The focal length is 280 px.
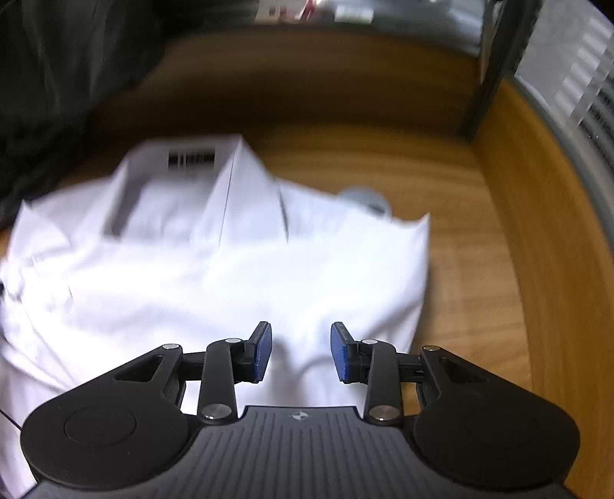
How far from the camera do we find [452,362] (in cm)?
7.9

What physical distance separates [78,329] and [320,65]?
1.176ft

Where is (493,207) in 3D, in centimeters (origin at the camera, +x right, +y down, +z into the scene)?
(22.7, -6.4, 28.0)

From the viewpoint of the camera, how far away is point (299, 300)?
211 millimetres

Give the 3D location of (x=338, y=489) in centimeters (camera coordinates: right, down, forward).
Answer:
(0.6, 3.8, 3.6)

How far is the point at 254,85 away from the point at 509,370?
1.329ft

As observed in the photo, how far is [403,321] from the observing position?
0.647ft

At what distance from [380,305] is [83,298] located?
0.836 feet

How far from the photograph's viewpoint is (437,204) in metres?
0.281

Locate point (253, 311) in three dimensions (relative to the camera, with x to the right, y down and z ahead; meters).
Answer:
(-0.036, 0.037, 0.209)

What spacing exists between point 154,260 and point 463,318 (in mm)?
286

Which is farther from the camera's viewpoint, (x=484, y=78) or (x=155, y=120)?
(x=155, y=120)

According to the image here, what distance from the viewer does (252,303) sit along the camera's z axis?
0.213m

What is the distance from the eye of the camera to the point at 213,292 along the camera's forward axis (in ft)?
0.715

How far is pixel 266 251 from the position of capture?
233mm

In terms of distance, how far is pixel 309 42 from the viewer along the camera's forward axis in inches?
9.05

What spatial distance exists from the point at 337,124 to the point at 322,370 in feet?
0.934

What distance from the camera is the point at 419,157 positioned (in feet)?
0.998

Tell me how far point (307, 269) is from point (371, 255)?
0.168 ft
